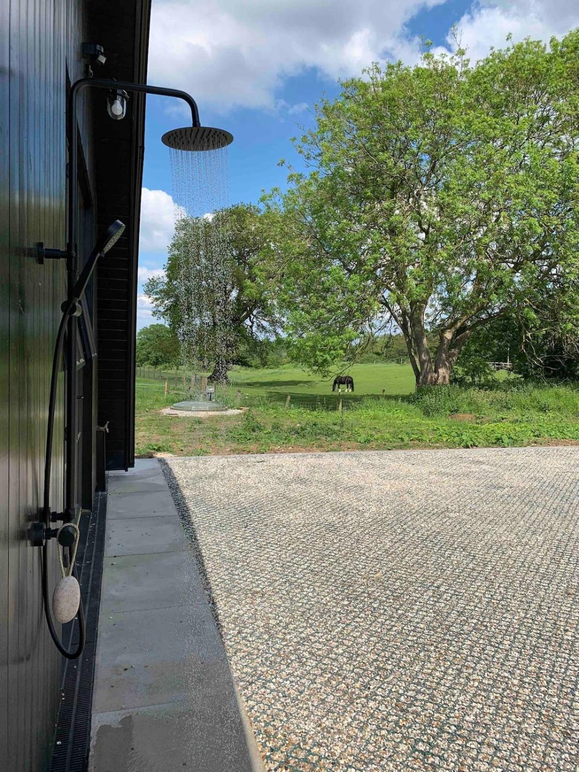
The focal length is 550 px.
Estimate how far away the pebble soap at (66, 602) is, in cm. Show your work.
Edge pixels: (66, 576), (66, 623)
Real size: about 13.6 cm
Size in the image = 623 - 576 = 47 px
Depth = focal length * real size / size in the image = 550 * 13.6 / 47 = 159.1 cm
